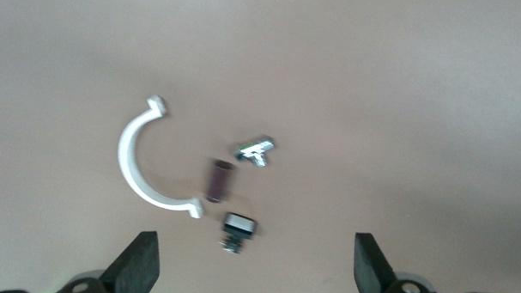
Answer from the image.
Horizontally, the white curved clamp near (134, 178) is offset from the gripper to the left.
The z-distance from the camera to the white curved clamp near (134, 178) is 20.8 inches.
